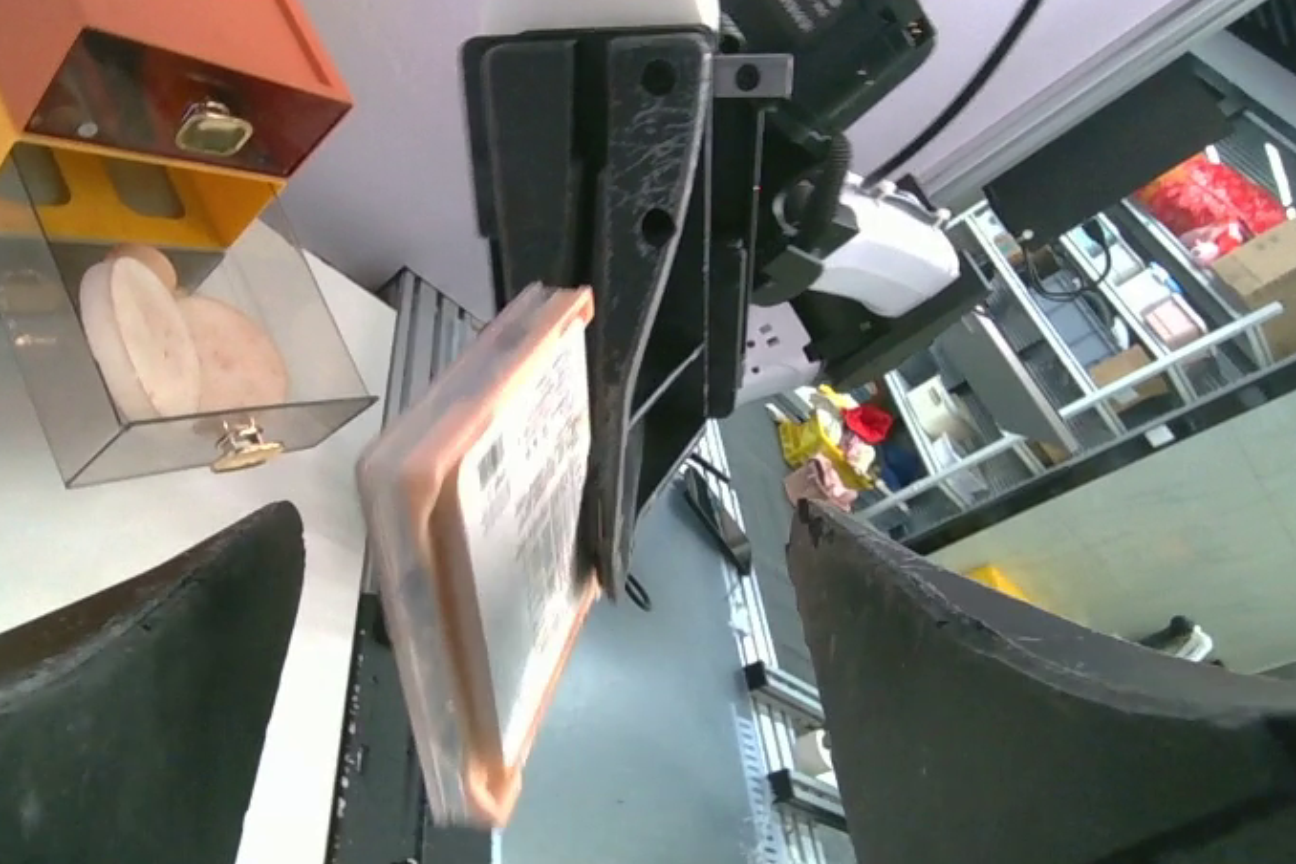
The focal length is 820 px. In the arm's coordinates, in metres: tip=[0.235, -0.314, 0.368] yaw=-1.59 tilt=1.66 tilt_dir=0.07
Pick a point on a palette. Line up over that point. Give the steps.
Palette: pixel (484, 566)
Going straight down, the gripper lands at: (544, 515)
Offset right in the image ≈ -0.020 m
Offset up in the image ≈ -0.027 m
Image right, in the arm's axes = (cos(yaw), sin(yaw)) = (cos(-1.59), sin(-1.59)) = (-0.019, -1.000)
Image up, in the arm's axes = (-sin(yaw), cos(yaw)) = (1.000, -0.019)
Move = offset right × image right + offset up × image up = -0.020 × (-0.019, -1.000) + (-0.027) × (1.000, -0.019) = (-0.027, 0.021) m
New position = tip + move = (0.235, -0.314) + (-0.027, 0.021) = (0.208, -0.293) m
Distance to move = √((-0.027)² + 0.021²) = 0.034 m
Lined up before moving (within 0.02 m)? 0.034 ≥ 0.02, so no
